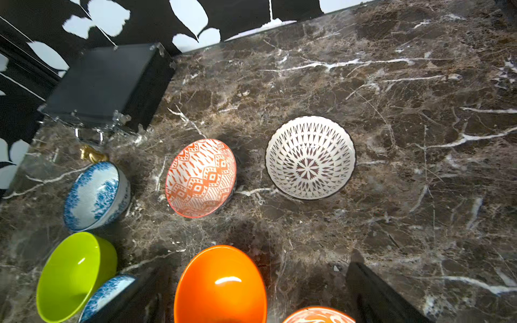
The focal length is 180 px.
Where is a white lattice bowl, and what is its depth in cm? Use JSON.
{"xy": [309, 151], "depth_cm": 28.4}
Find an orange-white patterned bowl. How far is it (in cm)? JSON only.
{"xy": [200, 183], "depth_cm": 31.7}
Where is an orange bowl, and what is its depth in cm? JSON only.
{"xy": [221, 290], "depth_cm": 24.7}
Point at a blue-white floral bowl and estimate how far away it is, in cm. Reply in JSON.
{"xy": [99, 195], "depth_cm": 36.1}
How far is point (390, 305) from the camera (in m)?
0.065
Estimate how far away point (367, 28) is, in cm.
36.7
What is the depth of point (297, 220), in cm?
26.8
